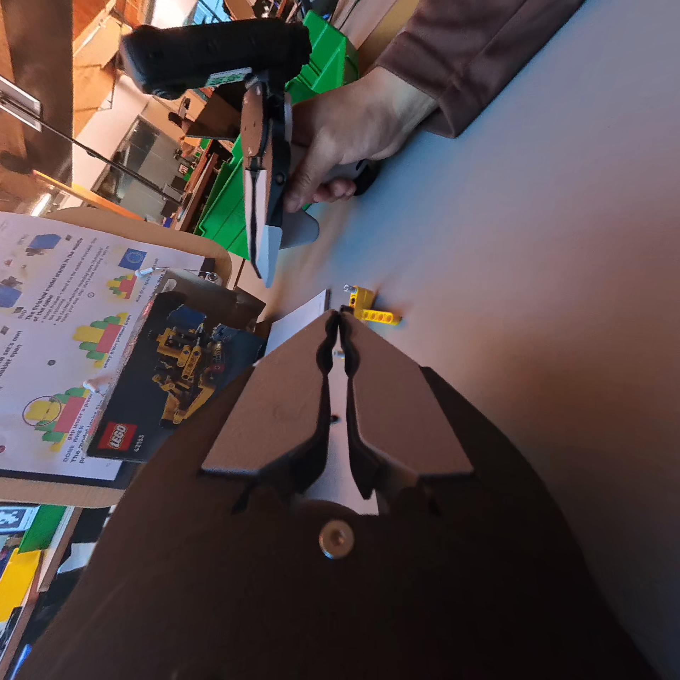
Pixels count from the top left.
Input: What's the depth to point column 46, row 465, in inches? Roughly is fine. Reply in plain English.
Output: Point column 46, row 465 appears at a camera distance of 11 in.
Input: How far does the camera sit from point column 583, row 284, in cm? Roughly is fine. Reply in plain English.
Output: In camera coordinates, point column 583, row 284 has a depth of 12 cm.
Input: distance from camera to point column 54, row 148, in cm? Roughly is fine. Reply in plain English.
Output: The range from the camera to point column 54, row 148 is 474 cm.
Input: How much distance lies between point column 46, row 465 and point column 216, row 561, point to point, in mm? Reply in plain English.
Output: A string stretched from point column 46, row 465 to point column 216, row 561 would measure 350 mm.
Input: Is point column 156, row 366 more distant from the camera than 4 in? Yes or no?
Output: Yes
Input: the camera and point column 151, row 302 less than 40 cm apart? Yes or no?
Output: Yes
